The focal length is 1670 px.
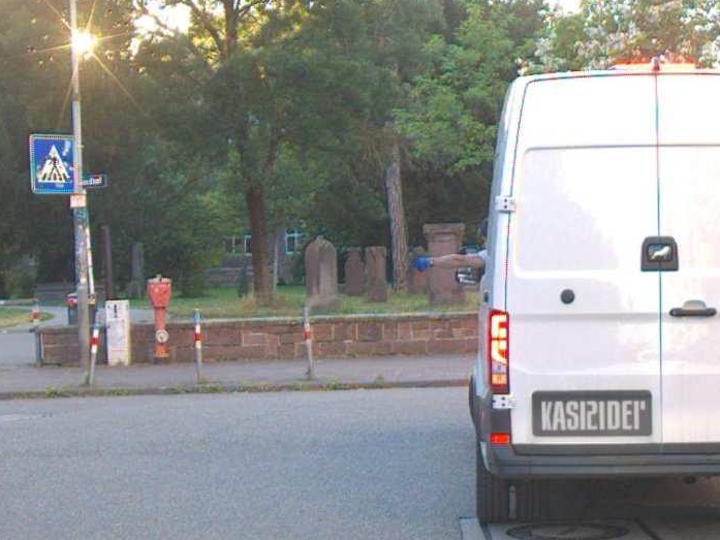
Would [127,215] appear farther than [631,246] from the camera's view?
Yes

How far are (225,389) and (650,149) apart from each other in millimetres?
13878

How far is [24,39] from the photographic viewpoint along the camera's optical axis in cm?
4085

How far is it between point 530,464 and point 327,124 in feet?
106

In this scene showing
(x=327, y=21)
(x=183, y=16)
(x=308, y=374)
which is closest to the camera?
(x=308, y=374)

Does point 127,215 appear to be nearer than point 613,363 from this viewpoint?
No

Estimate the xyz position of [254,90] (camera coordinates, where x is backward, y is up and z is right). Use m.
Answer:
(-40.17, 4.09, -2.49)

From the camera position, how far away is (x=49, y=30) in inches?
1620

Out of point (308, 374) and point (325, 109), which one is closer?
point (308, 374)

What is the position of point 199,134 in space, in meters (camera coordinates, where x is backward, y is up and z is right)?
(-41.68, 3.19, -3.94)

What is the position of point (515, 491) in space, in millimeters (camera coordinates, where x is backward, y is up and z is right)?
(-10270, -1308, 967)

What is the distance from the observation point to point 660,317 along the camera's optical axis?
895 cm

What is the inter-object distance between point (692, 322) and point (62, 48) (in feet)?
113

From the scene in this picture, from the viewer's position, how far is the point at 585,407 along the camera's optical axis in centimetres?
903

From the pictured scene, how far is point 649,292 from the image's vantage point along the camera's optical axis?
29.3 feet

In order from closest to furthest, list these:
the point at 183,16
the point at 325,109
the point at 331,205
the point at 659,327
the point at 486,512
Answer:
the point at 659,327
the point at 486,512
the point at 325,109
the point at 183,16
the point at 331,205

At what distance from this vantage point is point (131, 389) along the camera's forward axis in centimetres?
2250

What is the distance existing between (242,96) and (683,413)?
106 ft

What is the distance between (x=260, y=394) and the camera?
21.2m

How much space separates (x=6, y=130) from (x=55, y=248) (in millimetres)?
4773

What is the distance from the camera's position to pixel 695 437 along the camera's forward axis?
8.94 metres

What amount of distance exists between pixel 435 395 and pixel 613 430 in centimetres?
1058

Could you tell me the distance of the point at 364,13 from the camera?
1646 inches
